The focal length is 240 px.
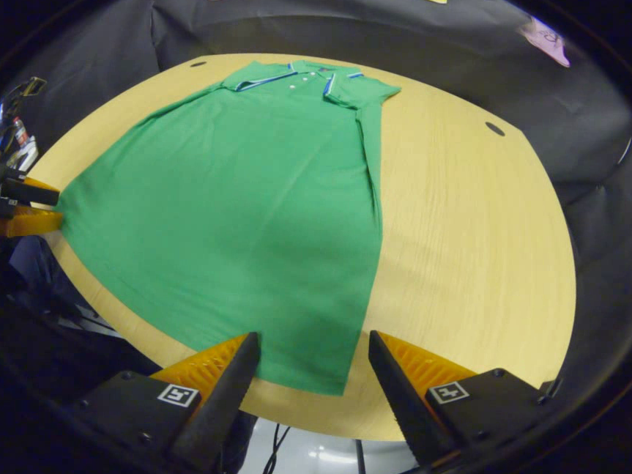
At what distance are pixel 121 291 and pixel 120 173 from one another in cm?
17.0

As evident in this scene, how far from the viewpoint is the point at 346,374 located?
0.429ft

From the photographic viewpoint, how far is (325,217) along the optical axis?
0.633 ft

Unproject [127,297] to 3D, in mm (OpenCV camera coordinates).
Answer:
(-153, 57, 139)

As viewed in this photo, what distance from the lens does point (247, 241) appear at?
17.6 centimetres

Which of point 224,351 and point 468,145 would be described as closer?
point 224,351

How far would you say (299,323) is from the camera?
147 mm

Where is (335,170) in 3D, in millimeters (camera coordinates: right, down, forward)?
(20, -75, 224)

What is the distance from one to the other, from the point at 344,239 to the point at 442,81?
63.9 centimetres

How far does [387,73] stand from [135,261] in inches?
27.28

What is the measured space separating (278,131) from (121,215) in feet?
0.68

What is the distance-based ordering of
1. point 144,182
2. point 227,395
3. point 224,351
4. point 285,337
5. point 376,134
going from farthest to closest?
point 376,134 > point 144,182 > point 285,337 > point 224,351 > point 227,395

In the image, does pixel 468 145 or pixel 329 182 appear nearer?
pixel 329 182

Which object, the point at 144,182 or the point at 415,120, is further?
the point at 415,120

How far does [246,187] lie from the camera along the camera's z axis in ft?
0.67

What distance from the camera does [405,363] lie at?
3.87 inches

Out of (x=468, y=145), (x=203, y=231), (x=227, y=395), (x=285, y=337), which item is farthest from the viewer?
(x=468, y=145)

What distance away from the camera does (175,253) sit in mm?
164

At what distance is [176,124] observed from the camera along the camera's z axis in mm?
256

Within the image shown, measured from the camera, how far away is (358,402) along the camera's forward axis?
0.395ft

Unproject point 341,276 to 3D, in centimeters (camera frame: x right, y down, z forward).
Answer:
(1.9, 3.2, 16.7)

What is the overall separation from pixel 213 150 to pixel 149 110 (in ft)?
0.84

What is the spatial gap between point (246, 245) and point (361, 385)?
144 mm
